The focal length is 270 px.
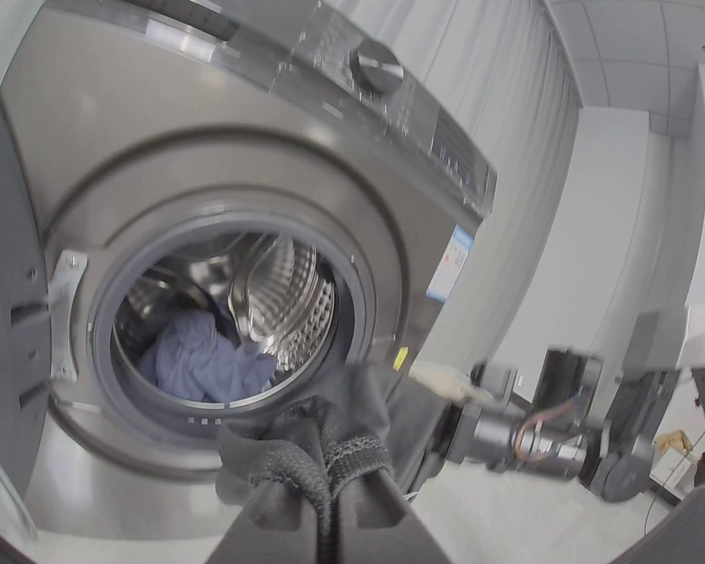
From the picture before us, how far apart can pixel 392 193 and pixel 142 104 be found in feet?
0.840

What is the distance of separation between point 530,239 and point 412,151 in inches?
83.00

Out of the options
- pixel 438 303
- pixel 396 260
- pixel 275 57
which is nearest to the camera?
pixel 275 57

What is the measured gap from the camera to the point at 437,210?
35.1 centimetres

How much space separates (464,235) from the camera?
0.408m

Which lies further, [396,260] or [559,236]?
[559,236]

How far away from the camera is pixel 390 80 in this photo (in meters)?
0.229

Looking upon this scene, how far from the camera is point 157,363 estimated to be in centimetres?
38.8

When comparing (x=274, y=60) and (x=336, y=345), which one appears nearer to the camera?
(x=274, y=60)

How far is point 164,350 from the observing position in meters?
0.393

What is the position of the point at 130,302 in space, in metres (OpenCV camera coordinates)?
(-0.416, 0.039, 0.415)

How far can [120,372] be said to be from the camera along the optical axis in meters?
0.238

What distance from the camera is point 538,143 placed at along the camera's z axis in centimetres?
159.3

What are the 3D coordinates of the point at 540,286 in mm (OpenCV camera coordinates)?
(1634, 37, 2141)

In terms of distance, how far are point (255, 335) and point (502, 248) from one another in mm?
1651

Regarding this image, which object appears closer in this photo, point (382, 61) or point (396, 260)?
point (382, 61)

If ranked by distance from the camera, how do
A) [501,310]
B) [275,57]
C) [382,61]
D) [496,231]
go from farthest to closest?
[501,310]
[496,231]
[382,61]
[275,57]

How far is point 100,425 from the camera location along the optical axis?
203 mm

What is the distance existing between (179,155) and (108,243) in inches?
3.68

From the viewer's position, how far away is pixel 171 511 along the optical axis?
0.922 feet

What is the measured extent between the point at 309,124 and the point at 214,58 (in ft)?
0.320

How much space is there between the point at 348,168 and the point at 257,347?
1.479 feet

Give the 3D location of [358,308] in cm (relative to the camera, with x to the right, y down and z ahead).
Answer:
(0.7, 3.3, 33.8)
